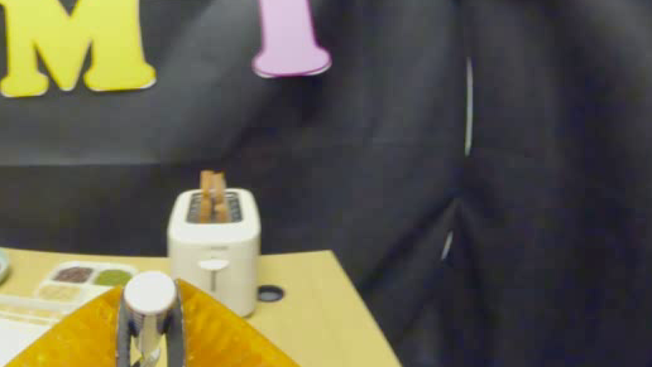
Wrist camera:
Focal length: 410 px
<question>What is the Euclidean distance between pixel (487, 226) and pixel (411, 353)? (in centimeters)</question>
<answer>roughly 51.6 centimeters</answer>
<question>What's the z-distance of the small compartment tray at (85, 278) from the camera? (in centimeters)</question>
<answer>roughly 58.8 centimeters</answer>
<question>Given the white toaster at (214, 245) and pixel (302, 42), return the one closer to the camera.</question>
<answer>the white toaster at (214, 245)</answer>
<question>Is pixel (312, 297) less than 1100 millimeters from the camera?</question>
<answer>yes</answer>
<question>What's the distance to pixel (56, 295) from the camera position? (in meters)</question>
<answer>roughly 0.518 meters</answer>
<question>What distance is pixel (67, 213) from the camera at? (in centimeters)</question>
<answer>roughly 73.0 centimeters</answer>
